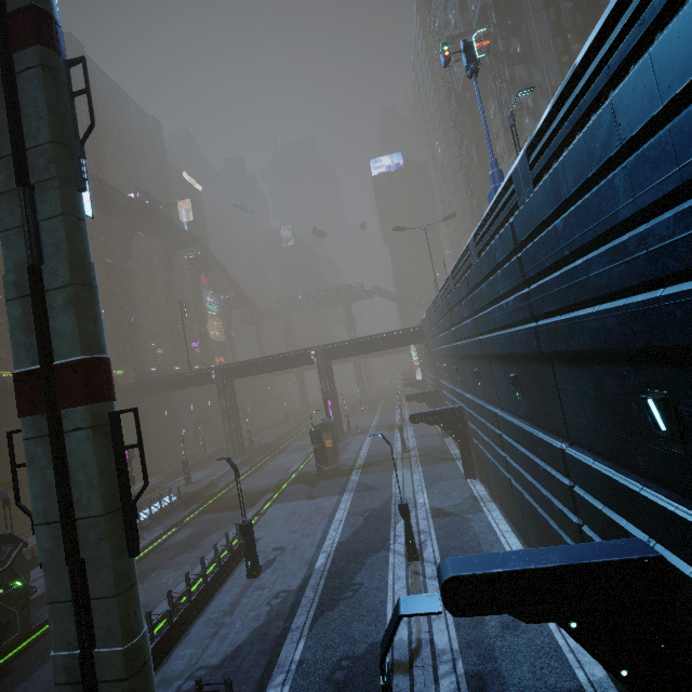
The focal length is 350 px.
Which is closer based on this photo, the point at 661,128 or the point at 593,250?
the point at 661,128

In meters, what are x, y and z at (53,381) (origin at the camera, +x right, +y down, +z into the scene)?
(-6.90, 0.83, 8.16)

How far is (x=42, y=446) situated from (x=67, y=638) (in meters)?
4.43

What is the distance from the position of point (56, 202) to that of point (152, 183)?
86.9m

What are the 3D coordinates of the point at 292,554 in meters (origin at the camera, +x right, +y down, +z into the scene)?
(-2.75, 10.69, 17.77)

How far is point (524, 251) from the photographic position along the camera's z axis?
859 centimetres

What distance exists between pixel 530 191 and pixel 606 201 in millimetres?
3738

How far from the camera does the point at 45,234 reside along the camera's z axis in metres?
8.42

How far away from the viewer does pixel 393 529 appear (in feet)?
60.3

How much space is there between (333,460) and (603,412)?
3041 cm

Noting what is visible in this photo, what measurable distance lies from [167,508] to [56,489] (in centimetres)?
2488

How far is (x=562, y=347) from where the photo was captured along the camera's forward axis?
7.62 m

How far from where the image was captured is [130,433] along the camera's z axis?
4491 centimetres

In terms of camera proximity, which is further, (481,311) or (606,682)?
(481,311)

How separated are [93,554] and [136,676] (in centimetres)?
288

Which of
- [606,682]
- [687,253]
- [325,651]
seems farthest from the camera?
[325,651]

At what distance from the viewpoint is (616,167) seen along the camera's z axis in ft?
17.2

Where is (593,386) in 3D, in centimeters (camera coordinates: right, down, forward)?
(508, 83, 711)

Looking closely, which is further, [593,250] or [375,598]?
[375,598]

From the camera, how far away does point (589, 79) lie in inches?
231

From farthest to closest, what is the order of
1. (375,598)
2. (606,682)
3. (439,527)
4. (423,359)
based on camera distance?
(423,359) → (439,527) → (375,598) → (606,682)

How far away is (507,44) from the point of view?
37094 mm

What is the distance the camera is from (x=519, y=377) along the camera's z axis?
11453mm
